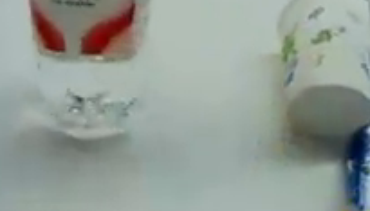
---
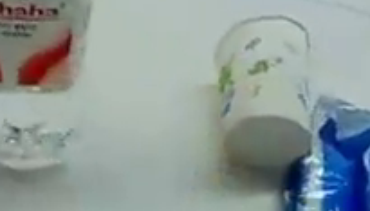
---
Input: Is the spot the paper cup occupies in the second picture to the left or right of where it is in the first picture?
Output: left
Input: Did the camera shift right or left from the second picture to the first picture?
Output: left
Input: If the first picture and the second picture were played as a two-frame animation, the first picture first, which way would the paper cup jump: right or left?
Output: left
